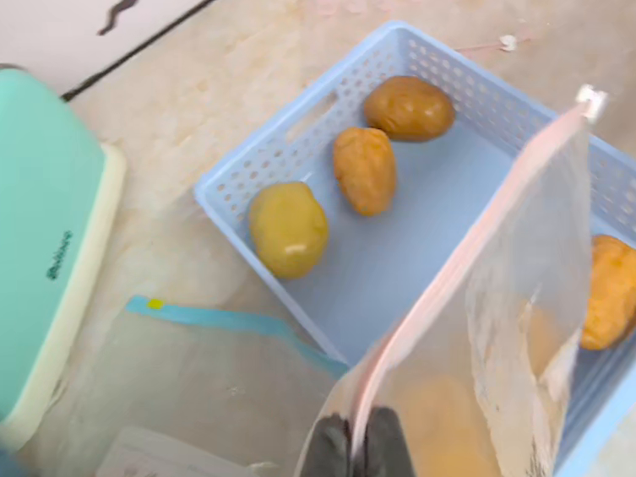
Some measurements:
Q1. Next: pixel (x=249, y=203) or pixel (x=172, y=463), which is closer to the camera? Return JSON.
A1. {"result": "pixel (x=172, y=463)"}

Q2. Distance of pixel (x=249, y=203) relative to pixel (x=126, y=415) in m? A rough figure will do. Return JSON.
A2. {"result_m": 0.19}

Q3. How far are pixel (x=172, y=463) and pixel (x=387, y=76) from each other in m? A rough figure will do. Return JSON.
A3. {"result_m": 0.36}

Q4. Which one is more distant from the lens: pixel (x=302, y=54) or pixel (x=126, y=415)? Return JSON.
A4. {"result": "pixel (x=302, y=54)"}

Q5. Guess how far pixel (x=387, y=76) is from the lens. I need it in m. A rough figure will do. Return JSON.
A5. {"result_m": 0.56}

